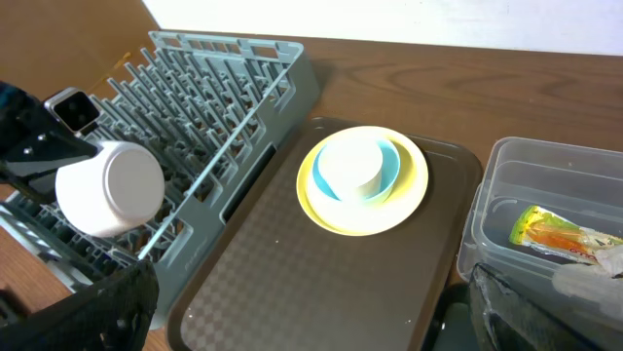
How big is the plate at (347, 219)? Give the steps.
Actual size ≈ 18.5 cm
Edge pixels: (297, 180), (427, 180)
Size in the image = 427 − 297 = 130 px
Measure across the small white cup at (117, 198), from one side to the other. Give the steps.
Actual size ≈ 8.4 cm
Edge pixels: (91, 158), (135, 226)
Size in the image = √((135 − 91)² + (226 − 158)²) = 81 px
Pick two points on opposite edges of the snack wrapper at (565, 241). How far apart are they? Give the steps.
Actual size ≈ 3.7 cm
Edge pixels: (560, 256), (572, 222)
Size in the image = √((572 − 560)² + (256 − 222)²) = 36 px
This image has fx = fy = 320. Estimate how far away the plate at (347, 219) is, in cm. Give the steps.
Distance from the camera = focal length × actual size / size in the image = 320 × 18.5 / 130 = 45.5 cm
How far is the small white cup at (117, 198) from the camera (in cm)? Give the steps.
Distance from the camera = focal length × actual size / size in the image = 320 × 8.4 / 81 = 33.2 cm
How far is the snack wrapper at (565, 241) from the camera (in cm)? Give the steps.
Distance from the camera = focal length × actual size / size in the image = 320 × 3.7 / 36 = 32.9 cm
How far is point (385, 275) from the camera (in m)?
0.378
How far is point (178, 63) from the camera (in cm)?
72.0
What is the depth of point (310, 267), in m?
0.409
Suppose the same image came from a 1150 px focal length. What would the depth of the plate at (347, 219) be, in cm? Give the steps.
Distance from the camera = focal length × actual size / size in the image = 1150 × 18.5 / 130 = 163.7 cm
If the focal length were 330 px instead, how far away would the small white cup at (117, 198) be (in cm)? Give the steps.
Distance from the camera = focal length × actual size / size in the image = 330 × 8.4 / 81 = 34.2 cm
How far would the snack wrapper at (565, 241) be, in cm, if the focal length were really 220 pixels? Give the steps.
Distance from the camera = focal length × actual size / size in the image = 220 × 3.7 / 36 = 22.6 cm
